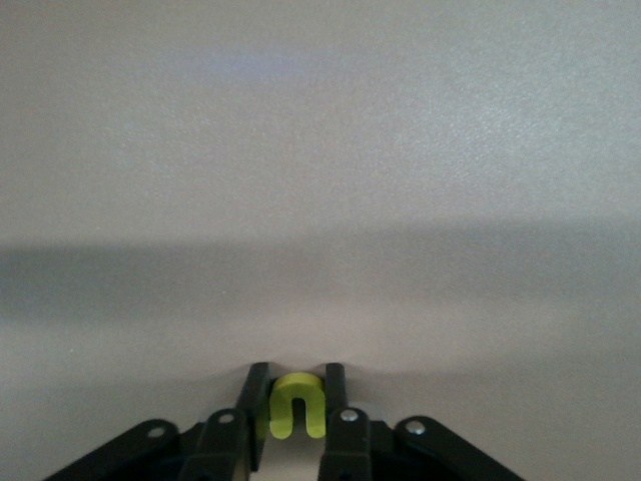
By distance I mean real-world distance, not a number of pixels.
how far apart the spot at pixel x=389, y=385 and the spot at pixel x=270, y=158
That's roughly 0.099 m.

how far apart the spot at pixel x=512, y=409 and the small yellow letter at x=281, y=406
That's roughly 0.093 m.

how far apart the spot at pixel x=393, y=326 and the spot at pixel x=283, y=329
That's roughly 0.042 m.

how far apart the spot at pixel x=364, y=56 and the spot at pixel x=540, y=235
That's roughly 0.094 m.

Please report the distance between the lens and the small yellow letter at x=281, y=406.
The camera is 0.148 m from the small yellow letter at x=281, y=406.

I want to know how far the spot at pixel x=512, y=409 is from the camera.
Estimated at 0.155 m.

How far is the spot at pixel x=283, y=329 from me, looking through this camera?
Its depth is about 0.150 m.

